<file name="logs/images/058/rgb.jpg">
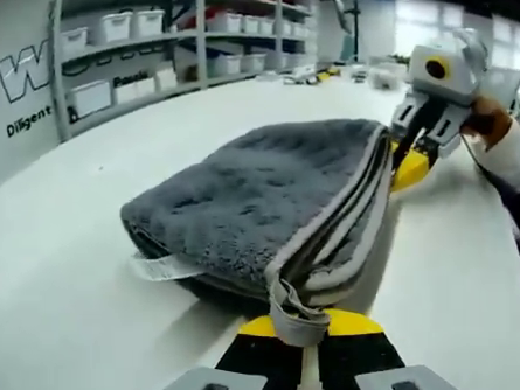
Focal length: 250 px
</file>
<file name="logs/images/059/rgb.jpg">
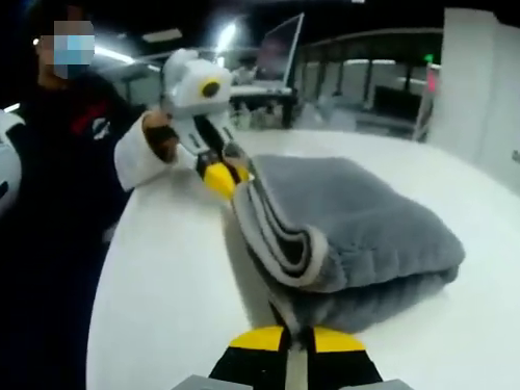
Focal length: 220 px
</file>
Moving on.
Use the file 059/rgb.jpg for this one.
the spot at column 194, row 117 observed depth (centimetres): 26.7
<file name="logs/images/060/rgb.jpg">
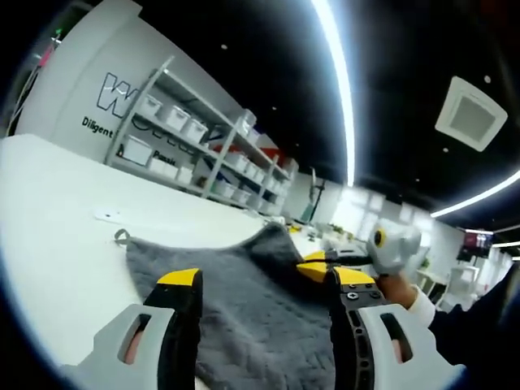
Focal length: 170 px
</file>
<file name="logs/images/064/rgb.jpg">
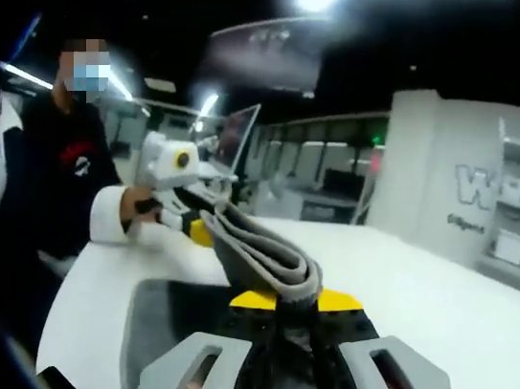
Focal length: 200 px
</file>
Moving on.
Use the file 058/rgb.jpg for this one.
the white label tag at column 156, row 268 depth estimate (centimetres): 13.6
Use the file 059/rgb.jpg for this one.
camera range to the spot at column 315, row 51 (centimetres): 464.6
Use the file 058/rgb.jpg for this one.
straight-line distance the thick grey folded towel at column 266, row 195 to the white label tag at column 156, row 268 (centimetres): 8.4
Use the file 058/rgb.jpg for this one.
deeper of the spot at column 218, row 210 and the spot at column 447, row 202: spot at column 447, row 202
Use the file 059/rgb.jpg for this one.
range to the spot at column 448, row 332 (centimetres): 10.1
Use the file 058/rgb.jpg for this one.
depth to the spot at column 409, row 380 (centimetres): 4.7
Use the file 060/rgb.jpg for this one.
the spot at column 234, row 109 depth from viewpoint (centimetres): 330.8
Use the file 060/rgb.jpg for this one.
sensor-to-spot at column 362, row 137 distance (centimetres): 320.5
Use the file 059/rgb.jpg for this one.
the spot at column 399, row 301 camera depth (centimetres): 12.8
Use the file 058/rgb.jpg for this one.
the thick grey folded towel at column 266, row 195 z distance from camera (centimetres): 15.9
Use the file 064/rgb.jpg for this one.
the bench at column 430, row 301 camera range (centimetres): 27.8
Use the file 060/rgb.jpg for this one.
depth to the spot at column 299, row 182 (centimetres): 607.6
